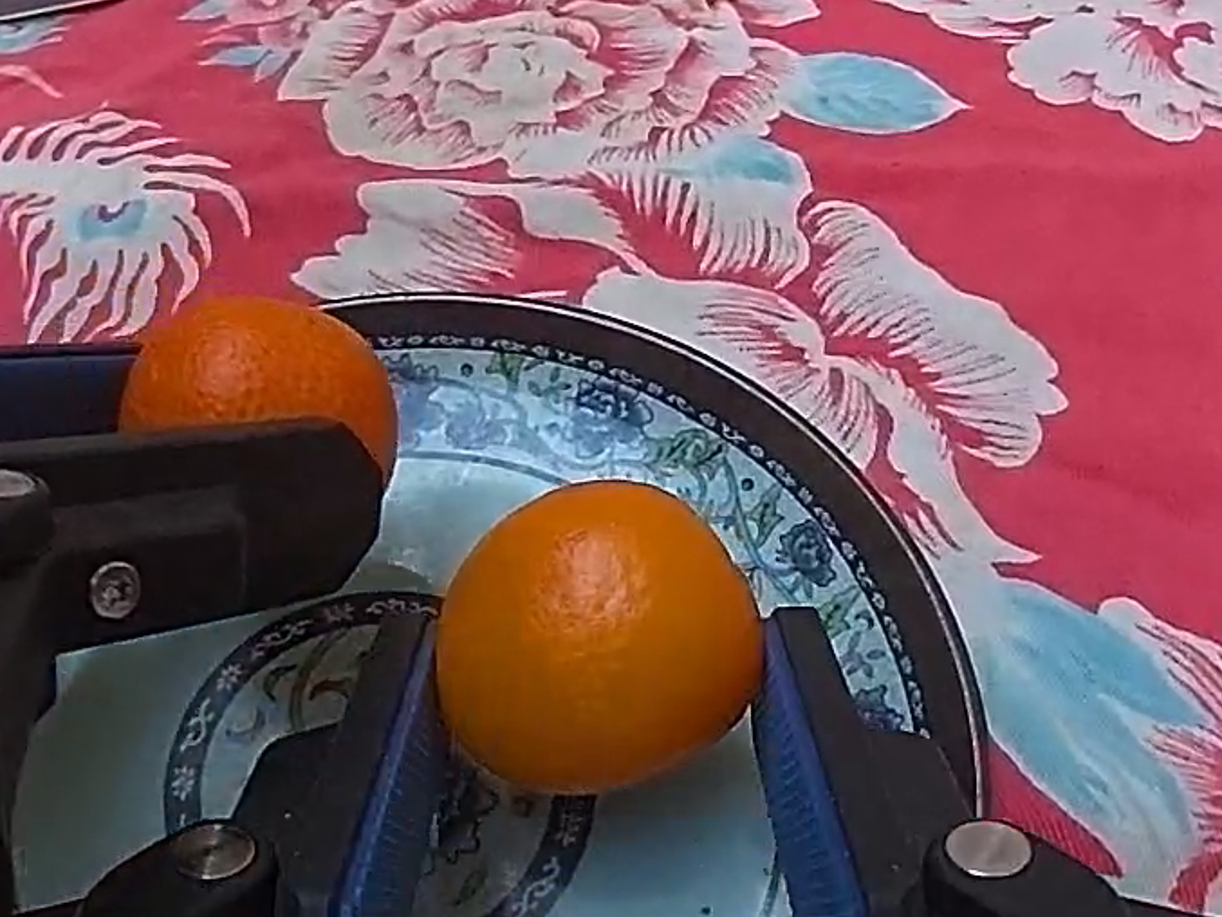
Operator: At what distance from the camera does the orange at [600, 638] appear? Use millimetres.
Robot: Somewhere near 103 mm.
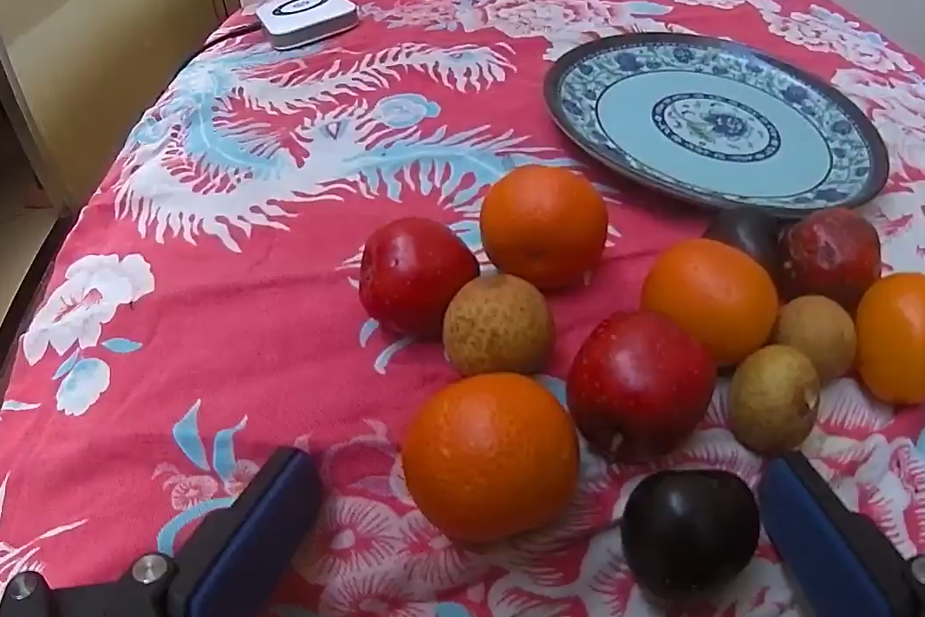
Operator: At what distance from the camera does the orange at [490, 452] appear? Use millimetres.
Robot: Somewhere near 85 mm.
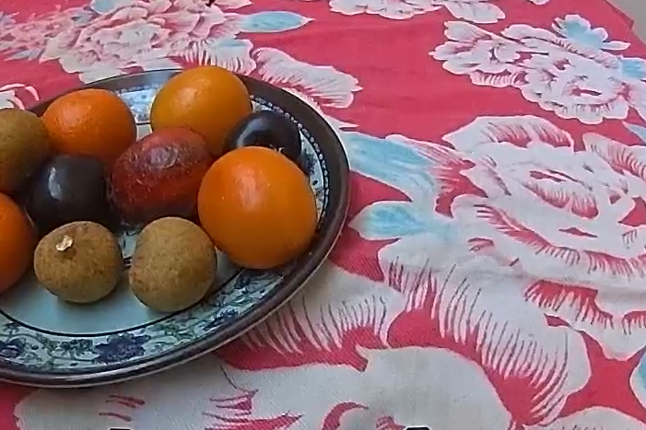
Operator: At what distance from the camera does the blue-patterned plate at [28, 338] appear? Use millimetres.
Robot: Somewhere near 148 mm.
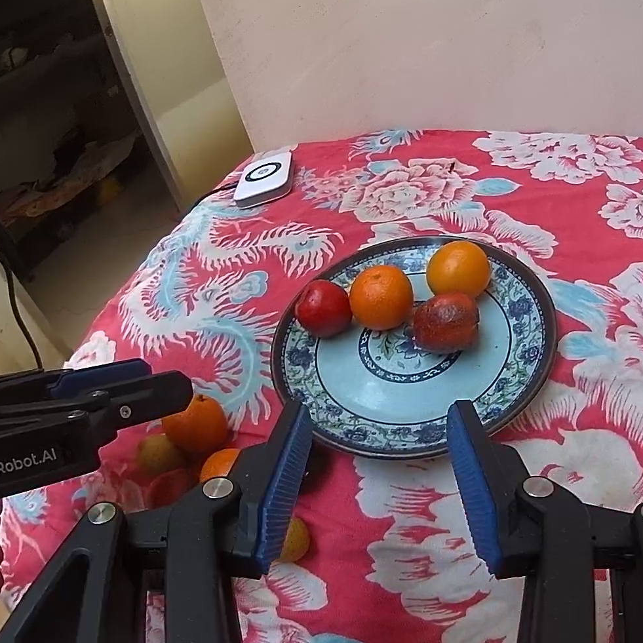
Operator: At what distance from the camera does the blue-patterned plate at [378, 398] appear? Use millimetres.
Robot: Somewhere near 190 mm.
